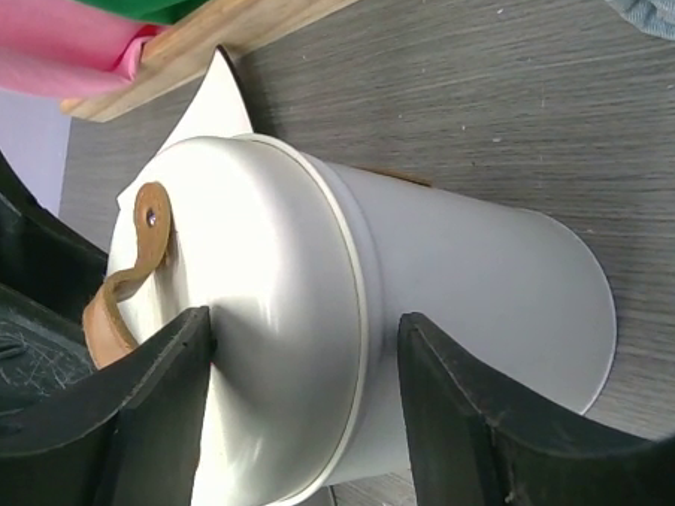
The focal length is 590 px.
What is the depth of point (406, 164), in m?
0.316
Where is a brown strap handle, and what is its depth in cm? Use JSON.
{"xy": [108, 336], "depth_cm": 15.4}
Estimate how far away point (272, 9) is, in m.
0.379
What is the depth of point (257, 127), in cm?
43.2
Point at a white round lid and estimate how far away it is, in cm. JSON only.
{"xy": [260, 254], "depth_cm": 13.4}
